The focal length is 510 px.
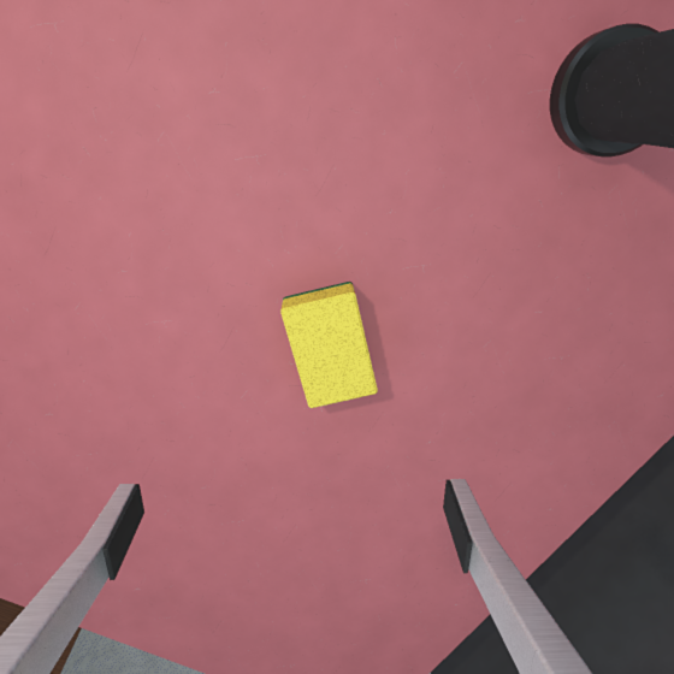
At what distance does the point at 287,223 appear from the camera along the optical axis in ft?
1.387

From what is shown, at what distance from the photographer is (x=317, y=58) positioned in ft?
1.239

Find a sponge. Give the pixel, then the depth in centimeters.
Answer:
(329, 344), 42.9 centimeters

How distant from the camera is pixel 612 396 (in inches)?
19.69

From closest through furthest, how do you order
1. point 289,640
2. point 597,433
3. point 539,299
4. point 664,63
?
point 664,63, point 539,299, point 597,433, point 289,640

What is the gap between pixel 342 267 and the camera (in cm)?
43.9

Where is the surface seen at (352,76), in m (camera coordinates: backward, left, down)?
(-0.383, -0.011, -0.196)

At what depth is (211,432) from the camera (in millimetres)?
497

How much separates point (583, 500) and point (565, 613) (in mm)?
258

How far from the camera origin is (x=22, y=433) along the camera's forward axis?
1.603 ft

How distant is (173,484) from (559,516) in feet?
1.355

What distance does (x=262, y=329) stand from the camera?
1.502 ft

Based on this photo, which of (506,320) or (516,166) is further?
(506,320)

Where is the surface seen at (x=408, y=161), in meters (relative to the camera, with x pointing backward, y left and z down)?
(-0.408, -0.057, -0.140)

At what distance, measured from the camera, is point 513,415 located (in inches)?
19.84

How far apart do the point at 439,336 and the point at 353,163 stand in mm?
172

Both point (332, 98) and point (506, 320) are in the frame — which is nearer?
point (332, 98)

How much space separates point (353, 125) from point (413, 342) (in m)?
0.193
